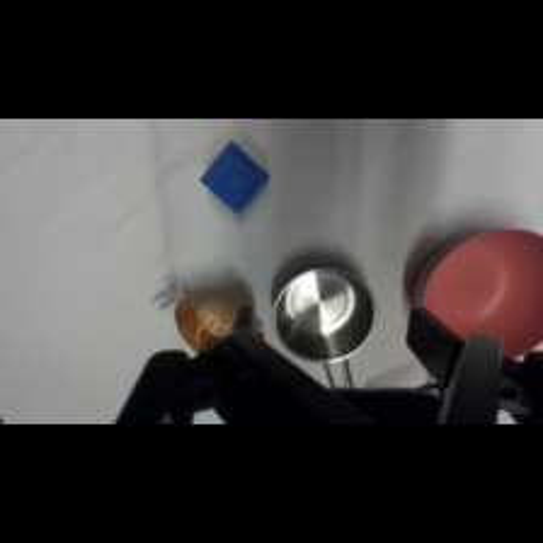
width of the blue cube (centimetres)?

around 5.5 cm

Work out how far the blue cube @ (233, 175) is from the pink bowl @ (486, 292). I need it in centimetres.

around 36.9 cm

